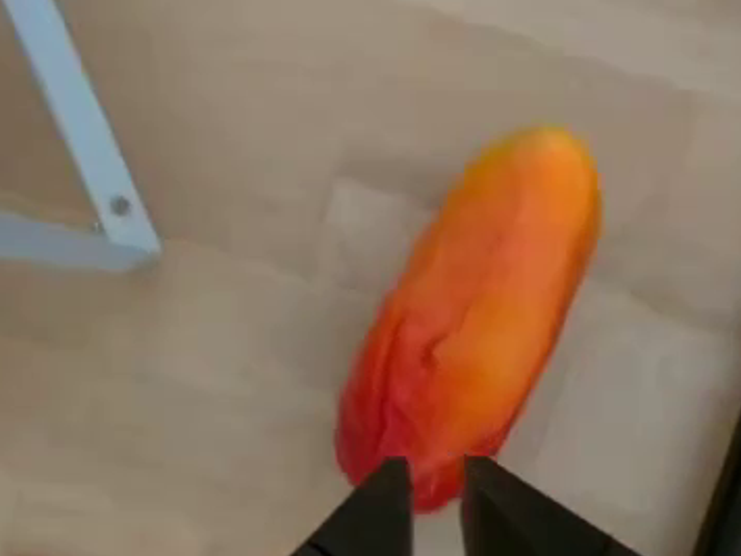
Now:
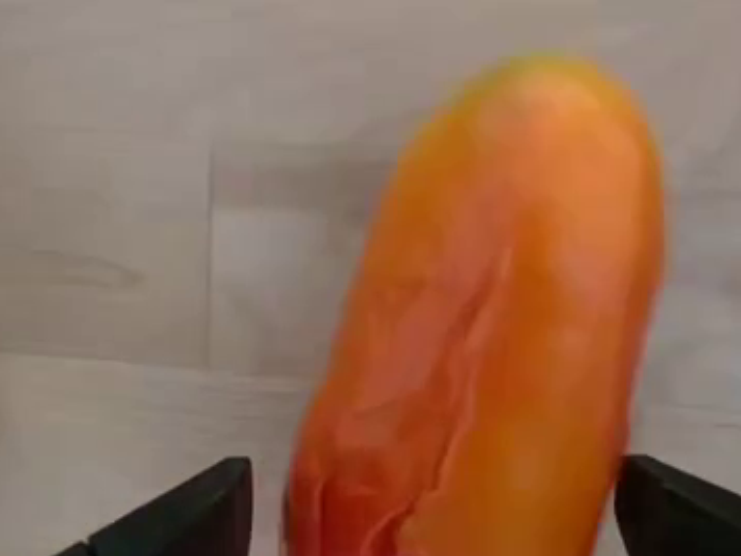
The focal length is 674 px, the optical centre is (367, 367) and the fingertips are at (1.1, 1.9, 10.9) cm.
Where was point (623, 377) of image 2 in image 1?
[563, 306]
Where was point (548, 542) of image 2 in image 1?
[516, 371]
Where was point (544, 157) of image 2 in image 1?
[543, 181]
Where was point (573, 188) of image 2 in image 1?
[554, 200]
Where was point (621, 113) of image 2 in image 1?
[585, 160]
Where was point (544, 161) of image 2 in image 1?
[543, 183]
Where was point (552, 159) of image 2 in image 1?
[547, 182]
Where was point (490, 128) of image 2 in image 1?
[518, 160]
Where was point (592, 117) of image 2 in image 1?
[573, 164]
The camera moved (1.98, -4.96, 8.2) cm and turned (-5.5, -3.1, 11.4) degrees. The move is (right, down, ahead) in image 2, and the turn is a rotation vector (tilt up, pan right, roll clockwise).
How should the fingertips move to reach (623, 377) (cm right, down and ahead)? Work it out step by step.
In image 1: (563, 306)
Lens distortion: small
With the camera's turn undone = (563, 306) rotated by (5.5, 3.1, -11.4) degrees = (583, 196)
Parallax in y = 196 − 377 = -181 px
Pixels from centre = 196 − 367 = -171 px
Depth = (focal length × move down − pixels from centre × move ahead) ÷ parallax = (674 × (-4.96) − (-171) × 8.2) ÷ (-181) = (-3343.04 − (-1402.2)) ÷ (-181) = -1940.84 ÷ (-181) = 10.7 cm
Right of the camera = (x − centre x) × depth ÷ focal length = (623 − 367) × 10.7 ÷ 674 = 4.1 cm
Down from the camera = (y − centre y) × depth ÷ focal length = (377 − 367) × 10.7 ÷ 674 = 0.2 cm
Offset = (right, down, depth) − fingertips = (4.1, 0.2, 10.7) − (1.1, 1.9, 10.9) = (3.0, -1.7, -0.2) cm
Between the fingers? maybe
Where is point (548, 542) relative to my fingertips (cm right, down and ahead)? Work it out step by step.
In image 1: (516, 371)
Lens distortion: small
With the camera's turn undone = (516, 371) rotated by (5.5, 3.1, -11.4) degrees = (547, 272)
Parallax in y = 272 − 542 = -270 px
Pixels from centre = 272 − 367 = -95 px
Depth = (focal length × move down − pixels from centre × move ahead) ÷ parallax = (674 × (-4.96) − (-95) × 8.2) ÷ (-270) = (-3343.04 − (-779)) ÷ (-270) = -2564.04 ÷ (-270) = 9.5 cm
Right of the camera = (x − centre x) × depth ÷ focal length = (548 − 367) × 9.5 ÷ 674 = 2.6 cm
Down from the camera = (y − centre y) × depth ÷ focal length = (542 − 367) × 9.5 ÷ 674 = 2.5 cm
Offset = (right, down, depth) − fingertips = (2.6, 2.5, 9.5) − (1.1, 1.9, 10.9) = (1.5, 0.6, -1.4) cm
Between the fingers? yes
